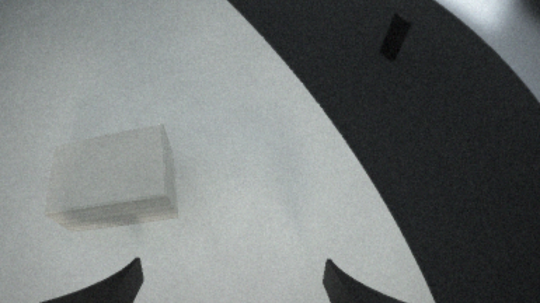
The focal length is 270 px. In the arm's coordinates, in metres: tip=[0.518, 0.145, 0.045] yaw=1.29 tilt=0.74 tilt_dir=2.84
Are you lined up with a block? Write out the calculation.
Block: pixel (112, 180)
Spot straight below the gripper: (232, 277)
Offset right in the picture ~ -0.073 m
Offset up in the picture ~ 0.049 m
Picture right, in the arm's axes = (cos(yaw), sin(yaw)) = (cos(1.29), sin(1.29)) = (0.277, 0.961)
Picture up, in the arm's axes = (-sin(yaw), cos(yaw)) = (-0.961, 0.277)
Move = offset right * picture right + offset up * picture up = -0.073 * (0.277, 0.961) + 0.049 * (-0.961, 0.277) = (-0.067, -0.057) m
Goal = tip + move = (0.518, 0.145) + (-0.067, -0.057) = (0.451, 0.088) m
Distance to move = sqrt((-0.067)**2 + (-0.057)**2) = 0.088 m
Lined up (within 0.02 m)? 0.088 >= 0.02, so no
